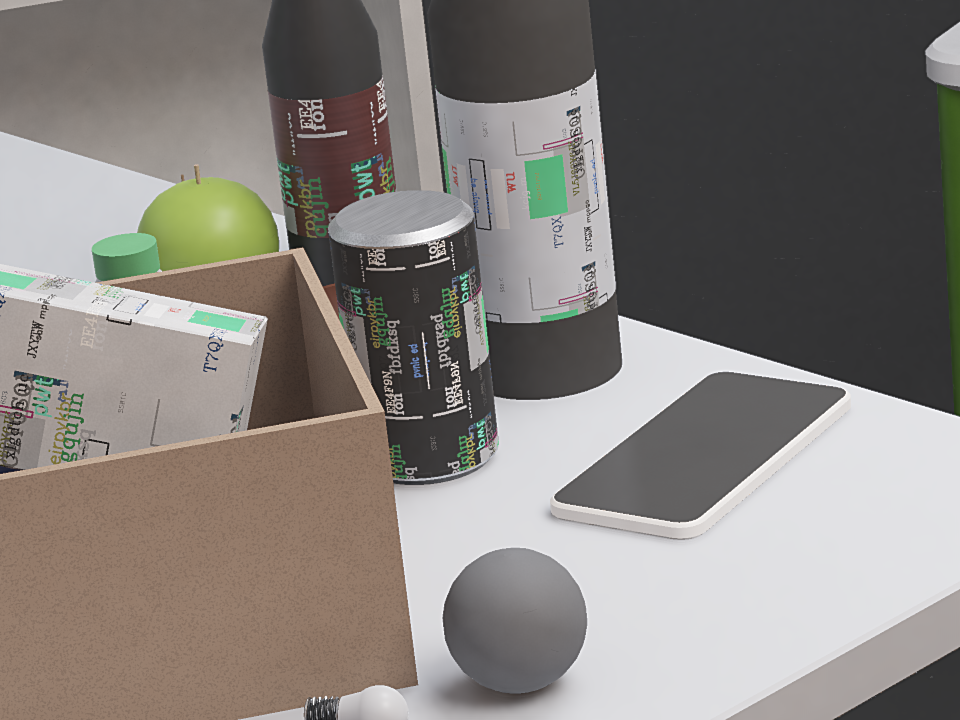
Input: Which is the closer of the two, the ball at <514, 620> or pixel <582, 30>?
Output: Pretty sure it's the ball at <514, 620>.
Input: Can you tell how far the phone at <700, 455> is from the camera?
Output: Somewhere near 1.48 m.
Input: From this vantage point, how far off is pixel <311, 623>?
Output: Estimated at 1.30 m.
